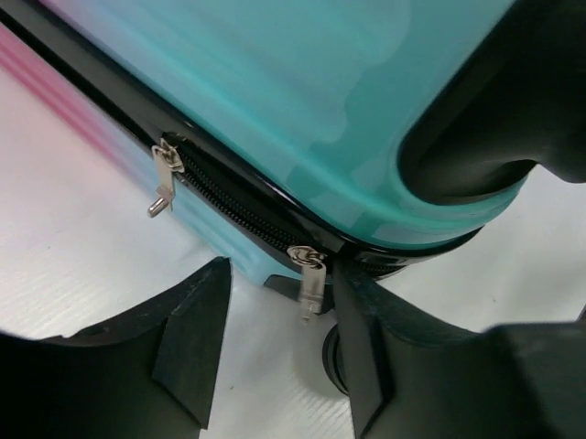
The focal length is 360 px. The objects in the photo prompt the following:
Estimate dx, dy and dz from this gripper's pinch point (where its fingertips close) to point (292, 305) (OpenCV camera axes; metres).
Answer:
(0.002, 0.044, 0.112)

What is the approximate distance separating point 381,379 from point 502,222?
335 mm

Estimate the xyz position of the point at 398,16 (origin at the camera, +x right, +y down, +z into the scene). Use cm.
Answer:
(2.2, -4.6, 7.6)

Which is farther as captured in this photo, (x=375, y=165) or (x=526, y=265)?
(x=526, y=265)

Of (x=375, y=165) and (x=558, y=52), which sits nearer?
(x=558, y=52)

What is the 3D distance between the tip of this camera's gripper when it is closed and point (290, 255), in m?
0.007

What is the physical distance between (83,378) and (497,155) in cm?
10.3

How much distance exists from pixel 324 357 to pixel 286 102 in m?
0.193

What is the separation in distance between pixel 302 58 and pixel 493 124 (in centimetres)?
5.2

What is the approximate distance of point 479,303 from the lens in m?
0.304

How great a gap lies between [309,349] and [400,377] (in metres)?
0.199

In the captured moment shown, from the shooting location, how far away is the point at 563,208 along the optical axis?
38.5 centimetres

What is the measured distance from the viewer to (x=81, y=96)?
0.606ft

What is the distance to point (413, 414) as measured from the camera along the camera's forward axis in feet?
0.198

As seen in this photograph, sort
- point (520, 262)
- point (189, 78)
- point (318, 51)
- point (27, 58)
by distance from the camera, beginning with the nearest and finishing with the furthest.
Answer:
point (318, 51), point (189, 78), point (27, 58), point (520, 262)

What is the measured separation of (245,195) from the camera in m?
0.147

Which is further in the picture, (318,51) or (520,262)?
(520,262)

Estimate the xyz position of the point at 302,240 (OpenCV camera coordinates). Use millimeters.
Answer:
(2, 7, 148)

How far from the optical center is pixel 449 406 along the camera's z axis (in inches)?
1.95

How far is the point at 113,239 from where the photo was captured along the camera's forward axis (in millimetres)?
248

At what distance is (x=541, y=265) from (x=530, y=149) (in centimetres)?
31.7

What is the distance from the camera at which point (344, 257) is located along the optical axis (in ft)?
0.475

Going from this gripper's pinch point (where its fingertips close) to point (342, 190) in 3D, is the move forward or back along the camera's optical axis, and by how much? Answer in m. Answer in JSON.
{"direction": "back", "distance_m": 0.031}

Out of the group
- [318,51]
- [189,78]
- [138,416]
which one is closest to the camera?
[138,416]

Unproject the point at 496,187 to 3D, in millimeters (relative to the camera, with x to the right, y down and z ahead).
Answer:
(67, -12, 117)

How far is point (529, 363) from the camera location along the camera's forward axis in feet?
0.107

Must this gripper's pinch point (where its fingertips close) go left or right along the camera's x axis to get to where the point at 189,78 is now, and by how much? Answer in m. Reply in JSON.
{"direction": "left", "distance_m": 0.034}
